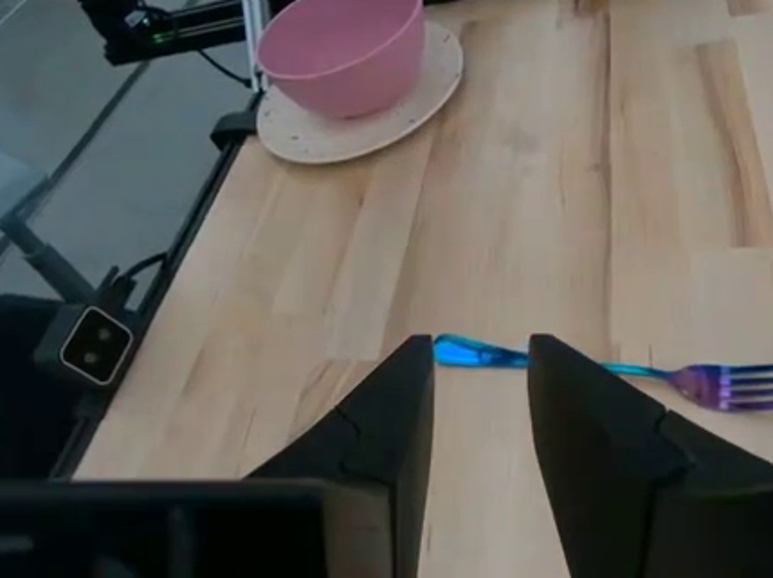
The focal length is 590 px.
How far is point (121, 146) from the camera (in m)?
2.378
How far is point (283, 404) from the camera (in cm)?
36.9
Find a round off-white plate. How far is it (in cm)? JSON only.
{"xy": [307, 137], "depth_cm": 52.3}
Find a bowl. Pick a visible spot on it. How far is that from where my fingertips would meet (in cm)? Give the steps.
Where the fingertips would meet: pixel (489, 359), depth ≈ 10.9 cm
Bowl: pixel (343, 38), depth ≈ 54.7 cm
Ahead = object depth − fingertip depth = 54.7 − 10.9 = 43.8 cm
Right of the fingertips ≈ -9.4 cm
Down from the fingertips ≈ -22.6 cm
Straight-line distance = √(ahead² + right² + down²) = √(43.8² + (-9.4)² + (-22.6)²) = 50.2 cm
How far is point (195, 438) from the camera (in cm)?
37.1
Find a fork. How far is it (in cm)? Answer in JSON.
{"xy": [755, 388], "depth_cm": 29.2}
